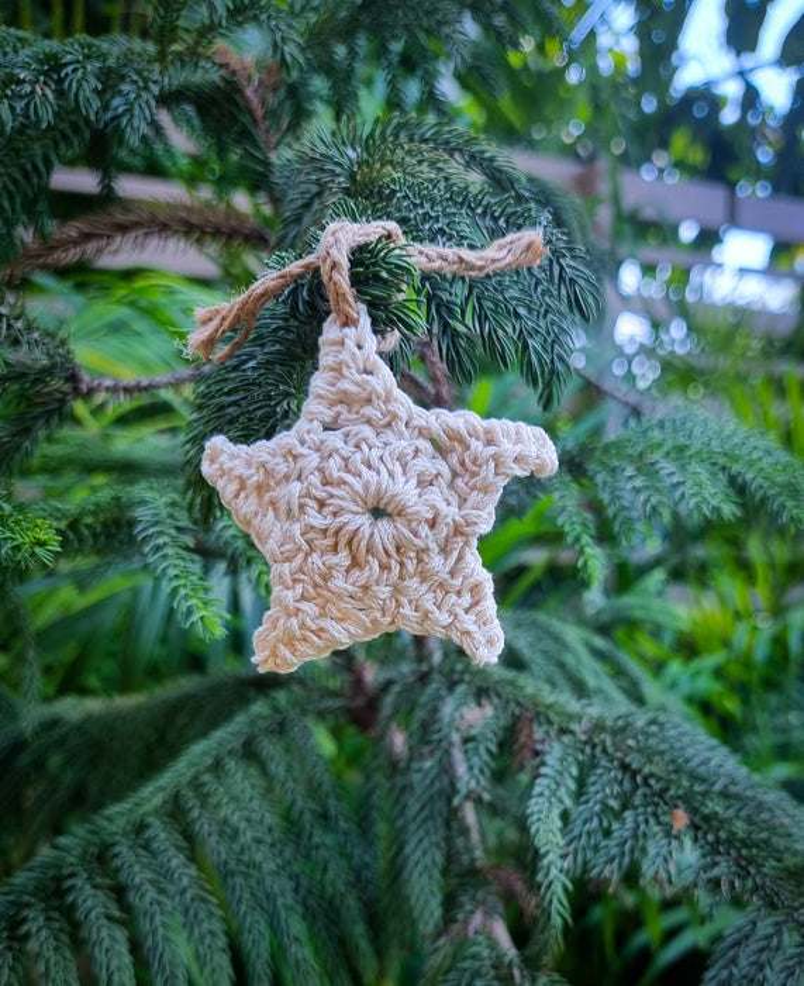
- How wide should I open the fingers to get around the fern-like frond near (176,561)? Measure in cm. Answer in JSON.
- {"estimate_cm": 1.1}
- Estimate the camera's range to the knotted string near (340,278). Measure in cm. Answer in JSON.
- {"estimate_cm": 25.3}
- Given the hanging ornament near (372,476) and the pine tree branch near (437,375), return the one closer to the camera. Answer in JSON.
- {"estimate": "hanging ornament"}
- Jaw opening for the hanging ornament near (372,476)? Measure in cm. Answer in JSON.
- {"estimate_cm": 7.1}
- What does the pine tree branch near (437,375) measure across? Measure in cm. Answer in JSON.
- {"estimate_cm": 0.5}
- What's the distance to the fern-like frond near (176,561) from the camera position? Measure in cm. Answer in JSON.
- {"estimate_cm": 28.9}
